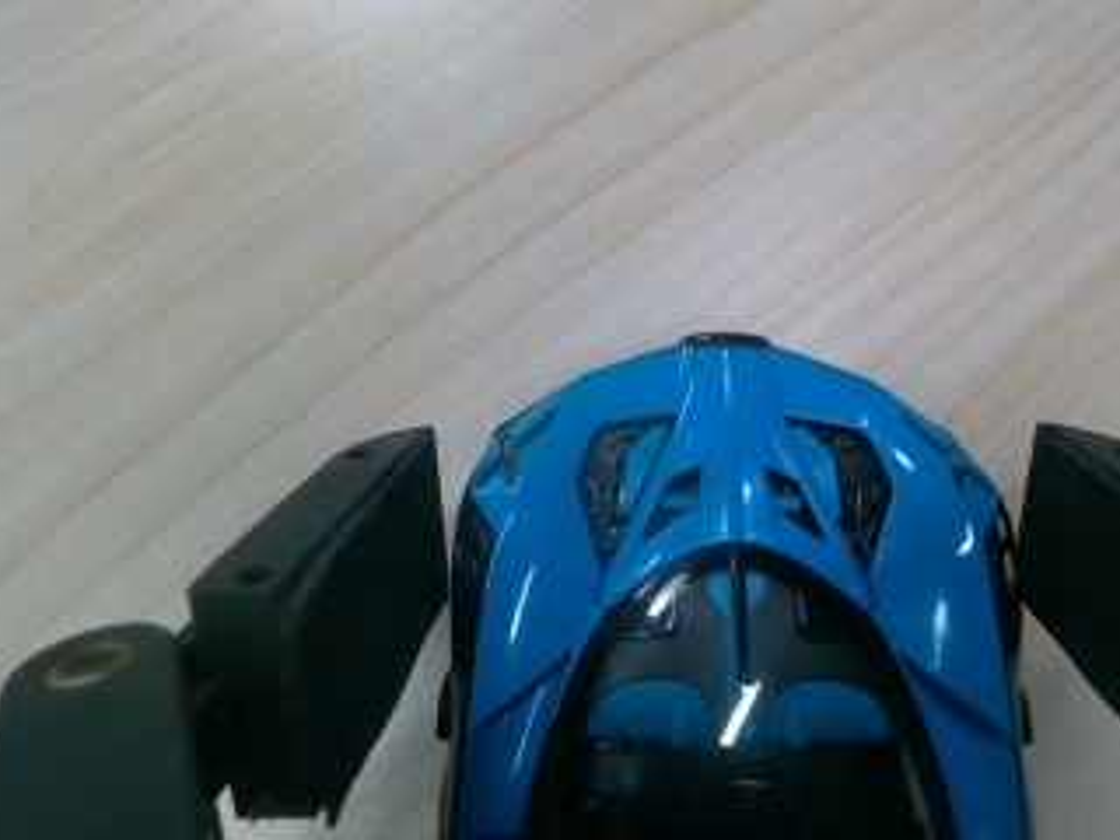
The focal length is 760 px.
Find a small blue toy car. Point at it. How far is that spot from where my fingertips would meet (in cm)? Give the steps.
Where the fingertips would meet: at (723, 470), depth: about 11.4 cm
Small blue toy car: at (736, 603), depth: about 7.5 cm
Forward = object depth - fingertip depth = 7.5 - 11.4 = -3.9 cm
Right of the fingertips: about -0.2 cm
Down from the fingertips: about 1.1 cm
Straight-line distance = sqrt(forward^2 + right^2 + down^2) = sqrt((-3.9)^2 + (-0.2)^2 + 1.1^2) = 4.1 cm
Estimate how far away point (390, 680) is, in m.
0.08
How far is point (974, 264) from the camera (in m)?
0.13
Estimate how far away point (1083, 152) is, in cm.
13.4
